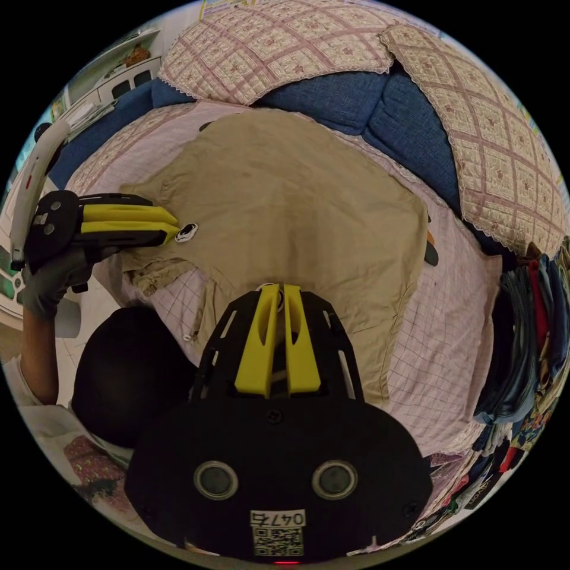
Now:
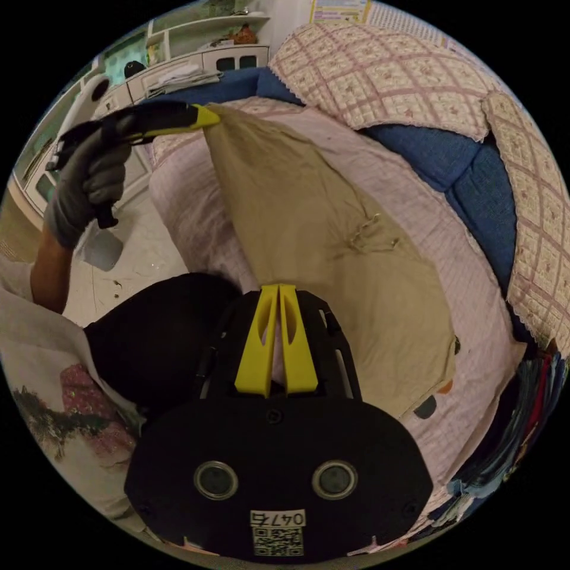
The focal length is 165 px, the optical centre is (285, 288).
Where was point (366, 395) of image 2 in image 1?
hidden
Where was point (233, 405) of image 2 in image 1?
on the gripper
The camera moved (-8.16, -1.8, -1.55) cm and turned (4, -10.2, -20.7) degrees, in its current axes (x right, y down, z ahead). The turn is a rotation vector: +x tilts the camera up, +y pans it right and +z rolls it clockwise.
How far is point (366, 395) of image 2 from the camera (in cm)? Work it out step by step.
Same point in image 1: hidden, so can't triangulate
Depth ≈ 18.7 cm
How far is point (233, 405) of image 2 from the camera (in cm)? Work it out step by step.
Same point in image 1: it moves with the camera, so can't triangulate
Depth ≈ 4.6 cm
